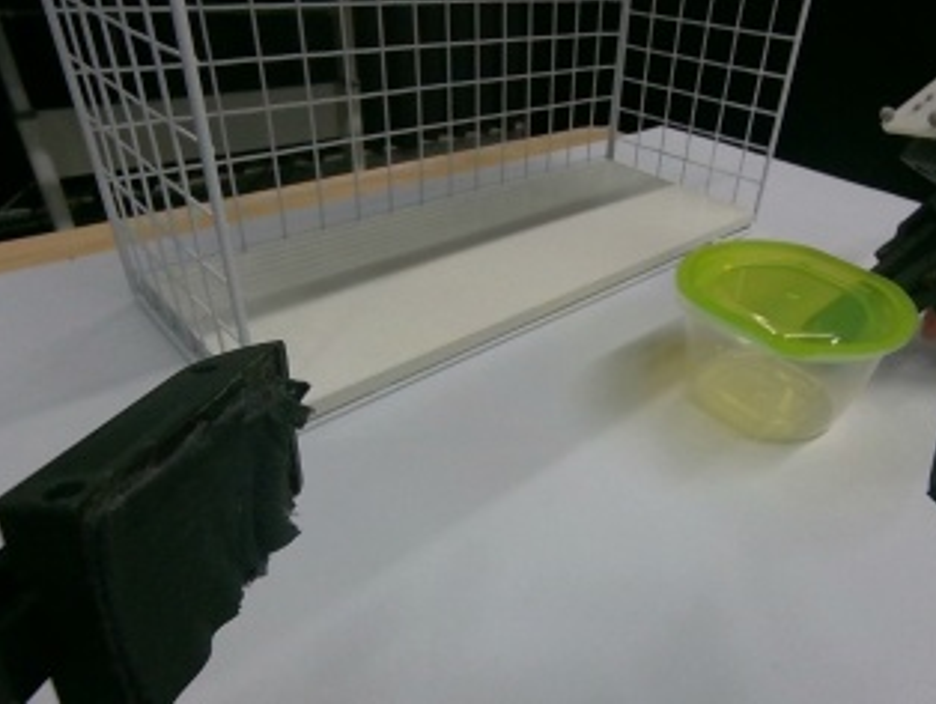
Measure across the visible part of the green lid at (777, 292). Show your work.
Physical size ~ 10.1 cm
Endpoints: (687, 255), (902, 345)
Apparent size = sqrt((902 - 687)**2 + (345 - 255)**2) = 233 px
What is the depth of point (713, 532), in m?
0.251
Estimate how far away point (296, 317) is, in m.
0.328
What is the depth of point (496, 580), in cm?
22.4
